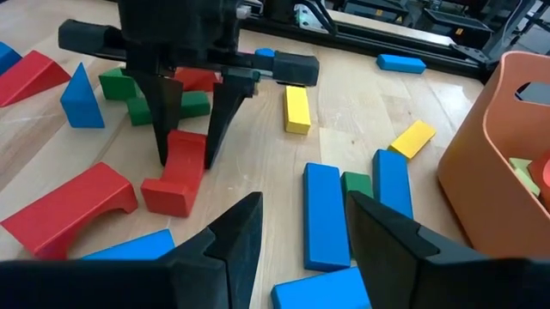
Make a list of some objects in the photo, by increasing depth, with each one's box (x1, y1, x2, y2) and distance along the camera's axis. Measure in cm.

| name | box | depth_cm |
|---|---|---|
| blue rectangular block | [82, 229, 174, 260] | 17.1 |
| blue rectangular block | [271, 267, 370, 309] | 17.6 |
| orange plastic bin | [437, 52, 550, 258] | 19.8 |
| blue rectangular block | [303, 163, 351, 271] | 20.0 |
| blue triangular block | [60, 64, 105, 128] | 22.4 |
| green block | [341, 172, 373, 198] | 24.0 |
| blue rectangular block | [373, 149, 413, 219] | 24.6 |
| red triangular block | [0, 51, 70, 107] | 25.5 |
| blue triangular block | [0, 41, 21, 76] | 26.4 |
| green block | [509, 158, 532, 177] | 26.6 |
| yellow rectangular block | [388, 120, 436, 160] | 31.1 |
| blue rectangular block | [376, 54, 426, 74] | 43.0 |

